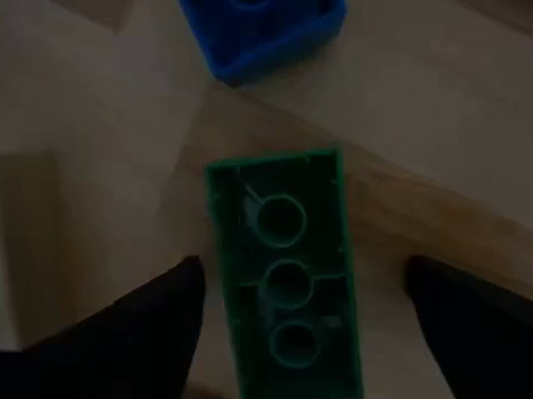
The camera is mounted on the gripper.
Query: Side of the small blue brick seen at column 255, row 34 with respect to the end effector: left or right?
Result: I'm going with left.
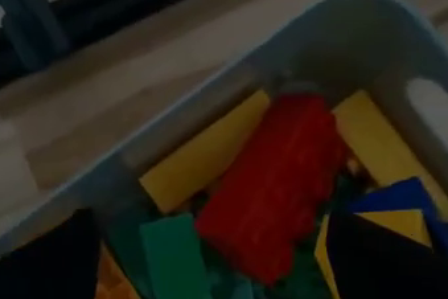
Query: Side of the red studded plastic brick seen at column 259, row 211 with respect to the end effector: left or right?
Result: I'm going with right.
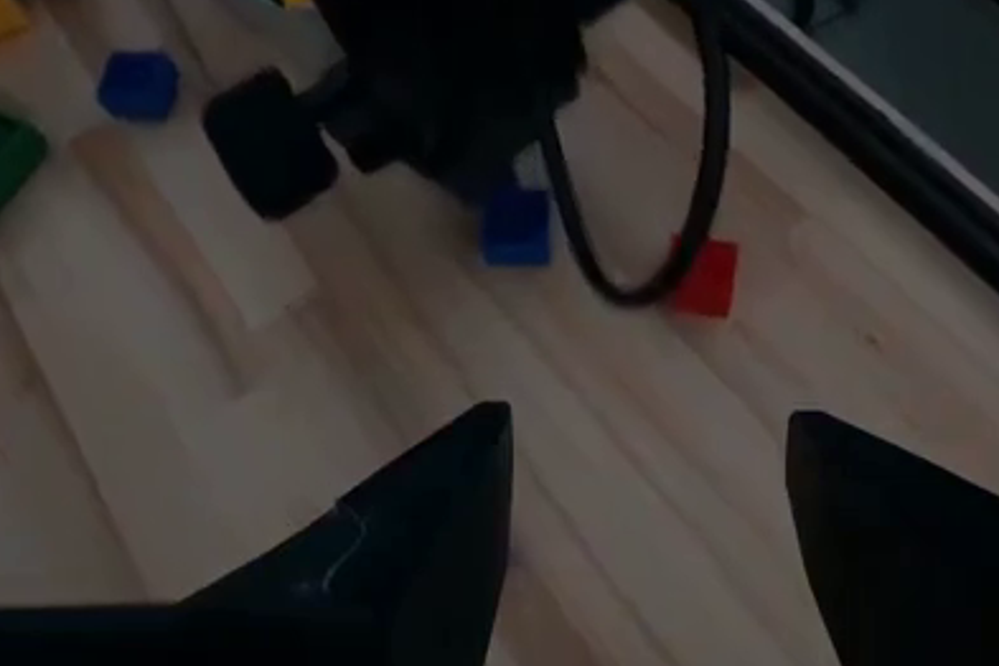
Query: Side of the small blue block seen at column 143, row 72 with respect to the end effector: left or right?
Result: I'm going with left.
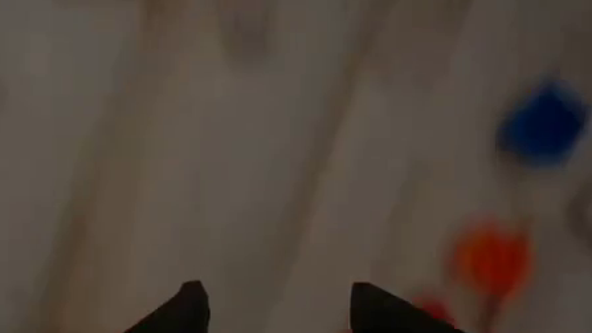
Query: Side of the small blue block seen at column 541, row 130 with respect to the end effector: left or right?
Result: I'm going with right.
